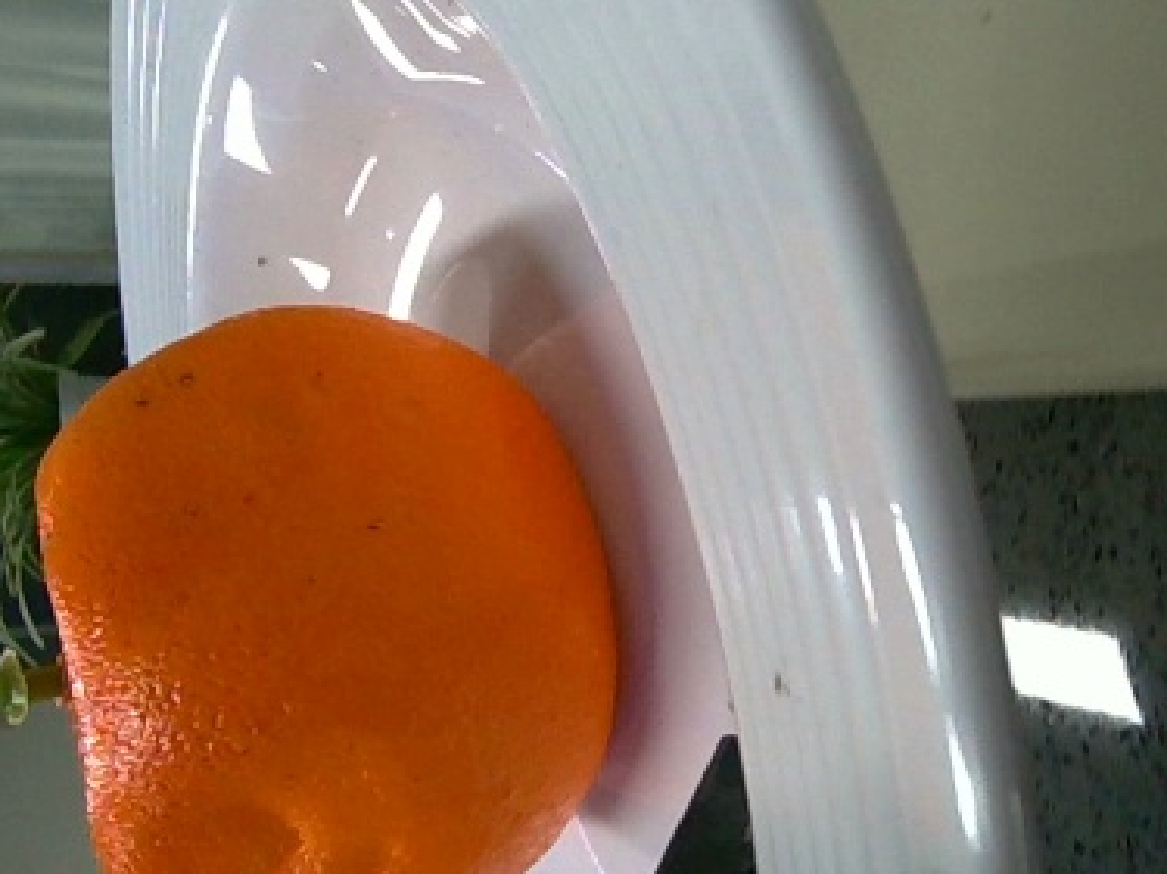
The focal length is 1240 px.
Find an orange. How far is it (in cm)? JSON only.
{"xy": [331, 583], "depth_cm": 12.1}
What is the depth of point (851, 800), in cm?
6.5
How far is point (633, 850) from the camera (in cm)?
15.6
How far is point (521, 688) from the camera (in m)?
0.128
